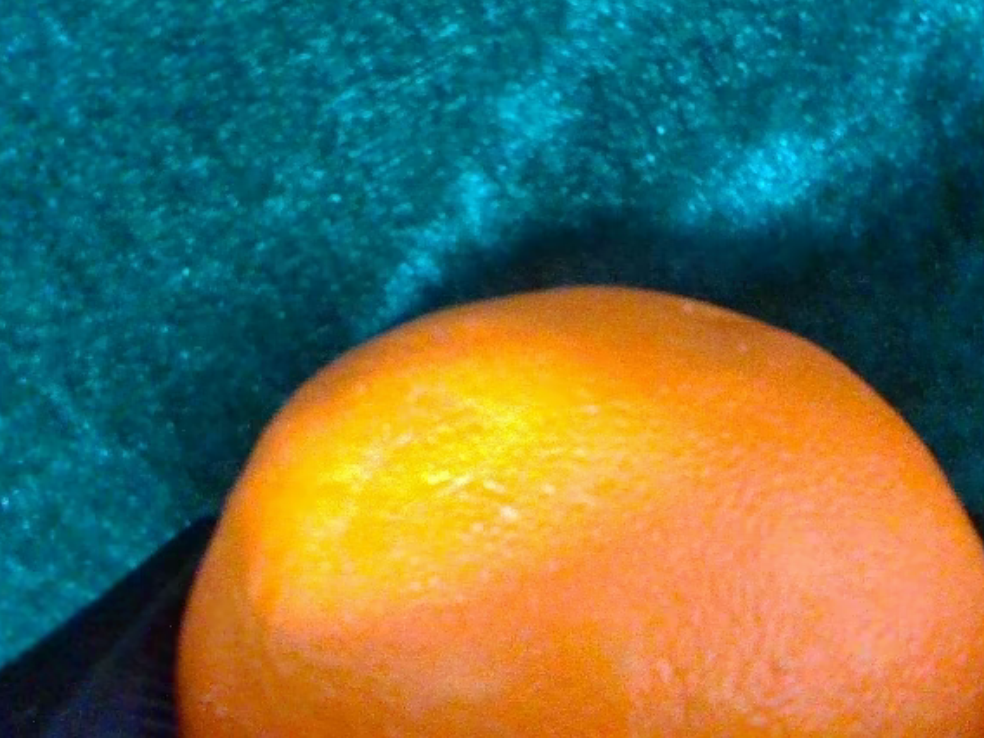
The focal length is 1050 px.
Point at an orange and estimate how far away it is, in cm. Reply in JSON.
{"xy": [591, 511], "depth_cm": 7.8}
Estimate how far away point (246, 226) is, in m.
0.113
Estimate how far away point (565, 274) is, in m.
0.117
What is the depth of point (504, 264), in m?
0.116
